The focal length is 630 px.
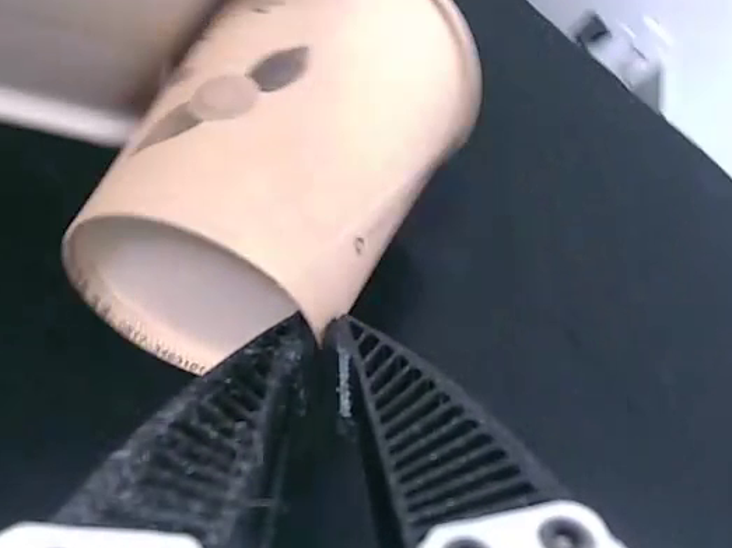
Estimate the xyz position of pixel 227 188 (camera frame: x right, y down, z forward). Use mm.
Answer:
(-28, -17, 129)

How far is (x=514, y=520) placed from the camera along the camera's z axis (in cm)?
8.2

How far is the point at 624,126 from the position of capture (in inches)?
12.55

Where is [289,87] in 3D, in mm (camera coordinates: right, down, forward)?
(-17, -41, 140)

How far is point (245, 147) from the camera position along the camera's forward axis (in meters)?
0.133

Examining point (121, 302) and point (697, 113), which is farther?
point (697, 113)

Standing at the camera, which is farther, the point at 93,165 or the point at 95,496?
the point at 93,165

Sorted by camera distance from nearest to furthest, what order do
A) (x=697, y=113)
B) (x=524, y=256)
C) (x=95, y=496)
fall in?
(x=95, y=496)
(x=524, y=256)
(x=697, y=113)

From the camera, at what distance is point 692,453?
24.6 cm

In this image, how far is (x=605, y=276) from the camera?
265 millimetres

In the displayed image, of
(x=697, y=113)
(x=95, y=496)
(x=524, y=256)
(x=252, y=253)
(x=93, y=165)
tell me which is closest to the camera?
(x=95, y=496)

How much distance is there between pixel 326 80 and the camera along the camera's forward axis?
143mm

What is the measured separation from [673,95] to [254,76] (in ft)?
3.714

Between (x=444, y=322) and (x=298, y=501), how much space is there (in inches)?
2.99

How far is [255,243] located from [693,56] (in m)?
1.192

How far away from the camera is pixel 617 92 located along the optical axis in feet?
1.076

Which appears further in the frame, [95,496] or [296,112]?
[296,112]

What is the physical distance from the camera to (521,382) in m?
0.218

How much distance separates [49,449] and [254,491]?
0.071 metres

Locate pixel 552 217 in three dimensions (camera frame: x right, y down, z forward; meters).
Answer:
(0.077, -0.024, 0.263)

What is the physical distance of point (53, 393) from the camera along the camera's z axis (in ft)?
0.481

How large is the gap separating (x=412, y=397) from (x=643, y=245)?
0.214m
